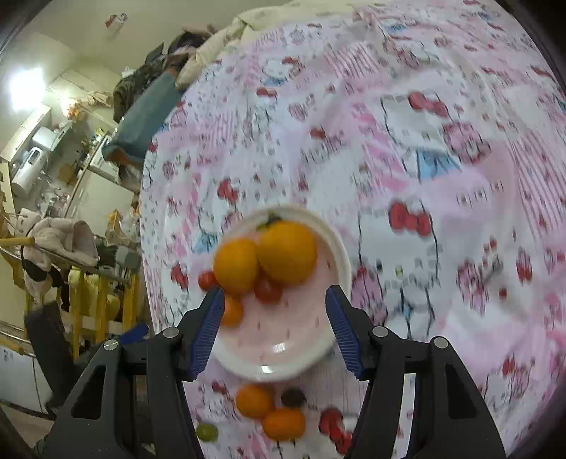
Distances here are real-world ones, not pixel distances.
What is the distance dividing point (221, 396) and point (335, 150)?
0.351 meters

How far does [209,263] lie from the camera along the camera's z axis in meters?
0.299

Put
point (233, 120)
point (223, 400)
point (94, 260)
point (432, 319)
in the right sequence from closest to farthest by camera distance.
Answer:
point (432, 319) → point (223, 400) → point (233, 120) → point (94, 260)

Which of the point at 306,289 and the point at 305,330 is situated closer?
the point at 305,330

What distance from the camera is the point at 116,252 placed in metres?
1.653

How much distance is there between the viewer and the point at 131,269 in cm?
159.2

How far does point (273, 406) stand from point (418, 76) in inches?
17.42

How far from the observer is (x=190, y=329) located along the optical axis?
0.079m

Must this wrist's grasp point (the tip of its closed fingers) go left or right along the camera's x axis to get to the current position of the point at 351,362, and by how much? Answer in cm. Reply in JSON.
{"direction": "right", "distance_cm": 3.0}

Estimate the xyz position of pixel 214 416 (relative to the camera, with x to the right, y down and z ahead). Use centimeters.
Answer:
(-8.1, 24.4, 21.1)

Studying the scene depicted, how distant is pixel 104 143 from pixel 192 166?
270.1cm

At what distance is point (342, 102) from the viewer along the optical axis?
0.870 feet

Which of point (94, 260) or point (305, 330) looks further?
point (94, 260)

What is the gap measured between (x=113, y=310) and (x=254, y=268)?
1.793m

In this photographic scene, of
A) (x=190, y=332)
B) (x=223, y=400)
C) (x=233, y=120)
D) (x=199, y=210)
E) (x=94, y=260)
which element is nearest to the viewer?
(x=190, y=332)

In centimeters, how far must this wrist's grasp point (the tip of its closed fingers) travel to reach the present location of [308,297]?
9.9

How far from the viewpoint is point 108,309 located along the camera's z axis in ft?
4.224

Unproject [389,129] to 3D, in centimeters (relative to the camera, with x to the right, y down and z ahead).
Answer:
(13.6, -12.6, 20.9)

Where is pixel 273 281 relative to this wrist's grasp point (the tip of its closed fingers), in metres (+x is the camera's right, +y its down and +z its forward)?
(-0.002, 0.012, 0.095)

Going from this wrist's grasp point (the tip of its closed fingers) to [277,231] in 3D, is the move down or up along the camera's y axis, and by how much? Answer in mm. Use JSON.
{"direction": "up", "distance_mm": 40}

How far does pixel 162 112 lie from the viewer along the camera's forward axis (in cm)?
51.4

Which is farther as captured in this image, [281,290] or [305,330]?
[281,290]

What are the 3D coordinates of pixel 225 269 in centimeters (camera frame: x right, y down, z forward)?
(-5.2, 3.6, 23.0)

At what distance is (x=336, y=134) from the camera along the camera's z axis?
0.258 m

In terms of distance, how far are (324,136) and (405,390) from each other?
0.985 feet

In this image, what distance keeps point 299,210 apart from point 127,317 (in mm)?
1540

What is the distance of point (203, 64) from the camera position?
589mm
